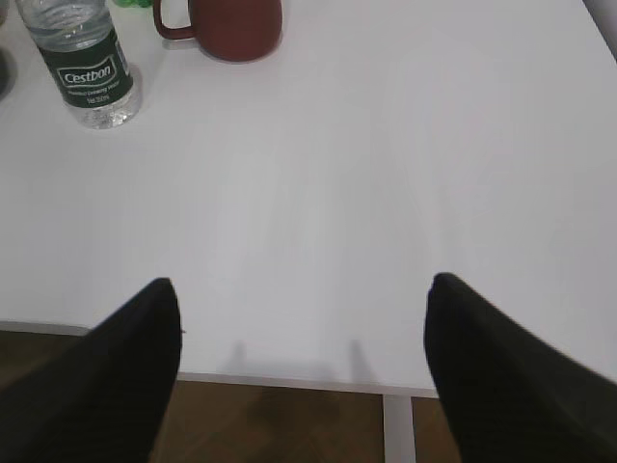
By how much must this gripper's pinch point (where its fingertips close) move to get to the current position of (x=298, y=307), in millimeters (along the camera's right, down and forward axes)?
(-7, 35, 183)

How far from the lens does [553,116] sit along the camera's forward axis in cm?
40.5

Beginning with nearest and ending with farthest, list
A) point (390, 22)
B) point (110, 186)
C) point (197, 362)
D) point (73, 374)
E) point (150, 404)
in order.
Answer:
point (73, 374) → point (150, 404) → point (197, 362) → point (110, 186) → point (390, 22)

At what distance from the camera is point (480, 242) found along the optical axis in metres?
0.33

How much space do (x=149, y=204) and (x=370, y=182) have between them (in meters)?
0.17

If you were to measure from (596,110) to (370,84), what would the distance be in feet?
0.64

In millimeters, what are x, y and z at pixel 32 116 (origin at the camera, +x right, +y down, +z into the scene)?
(-238, -84, 408)

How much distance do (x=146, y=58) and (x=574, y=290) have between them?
408mm

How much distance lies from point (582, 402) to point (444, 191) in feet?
0.99

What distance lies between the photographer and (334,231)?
33.8 centimetres

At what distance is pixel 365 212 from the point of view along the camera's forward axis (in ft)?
1.14

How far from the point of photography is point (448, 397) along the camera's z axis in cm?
10.7

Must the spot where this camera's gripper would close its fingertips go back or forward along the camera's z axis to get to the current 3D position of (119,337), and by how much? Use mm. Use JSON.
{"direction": "back", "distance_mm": 32}

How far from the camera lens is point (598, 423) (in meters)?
0.06

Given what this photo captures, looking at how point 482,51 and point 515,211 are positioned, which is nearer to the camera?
point 515,211

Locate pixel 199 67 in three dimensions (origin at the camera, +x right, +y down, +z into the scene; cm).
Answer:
(-10.5, -13.8, 44.6)

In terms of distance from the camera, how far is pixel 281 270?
320 mm

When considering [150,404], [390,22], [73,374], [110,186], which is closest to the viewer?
[73,374]

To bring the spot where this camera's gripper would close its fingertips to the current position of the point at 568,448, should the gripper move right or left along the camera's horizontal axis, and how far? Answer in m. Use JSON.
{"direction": "right", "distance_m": 0.034}

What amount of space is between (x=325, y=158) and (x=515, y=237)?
152mm

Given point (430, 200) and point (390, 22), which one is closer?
point (430, 200)

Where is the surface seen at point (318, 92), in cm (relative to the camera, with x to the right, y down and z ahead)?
(0.7, -10.9, 42.5)

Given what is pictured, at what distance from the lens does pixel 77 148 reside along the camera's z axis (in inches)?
15.19

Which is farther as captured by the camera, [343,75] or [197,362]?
[343,75]

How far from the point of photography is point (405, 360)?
285mm

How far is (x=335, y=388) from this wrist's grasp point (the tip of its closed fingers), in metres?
0.17

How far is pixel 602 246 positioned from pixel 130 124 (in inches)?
14.70
